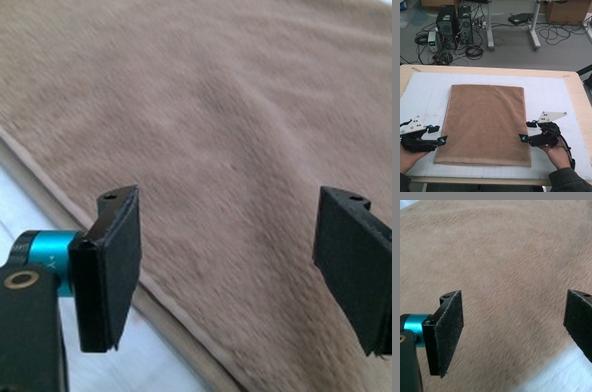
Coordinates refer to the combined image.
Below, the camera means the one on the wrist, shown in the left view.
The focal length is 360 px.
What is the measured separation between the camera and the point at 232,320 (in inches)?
5.77

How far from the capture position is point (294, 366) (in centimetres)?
13.8

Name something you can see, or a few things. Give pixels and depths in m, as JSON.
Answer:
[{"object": "towel", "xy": [240, 123], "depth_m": 0.223}]

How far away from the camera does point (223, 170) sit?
19.7cm

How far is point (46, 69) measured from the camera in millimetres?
229

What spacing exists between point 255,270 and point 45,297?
0.373 feet

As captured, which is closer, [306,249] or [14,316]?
[14,316]

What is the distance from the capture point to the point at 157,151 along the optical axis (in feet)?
0.662

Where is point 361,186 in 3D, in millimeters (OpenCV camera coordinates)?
(94, -5, 200)

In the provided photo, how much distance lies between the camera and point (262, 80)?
0.254 meters

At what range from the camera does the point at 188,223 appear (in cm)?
17.4

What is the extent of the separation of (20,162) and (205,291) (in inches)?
4.62

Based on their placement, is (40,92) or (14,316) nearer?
(14,316)

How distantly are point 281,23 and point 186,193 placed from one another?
0.194 m

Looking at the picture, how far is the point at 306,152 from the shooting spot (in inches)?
8.39

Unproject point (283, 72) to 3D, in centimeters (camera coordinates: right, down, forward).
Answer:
(6.5, -9.1, 26.3)

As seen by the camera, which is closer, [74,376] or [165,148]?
[74,376]

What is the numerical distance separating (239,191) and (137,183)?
2.11 inches
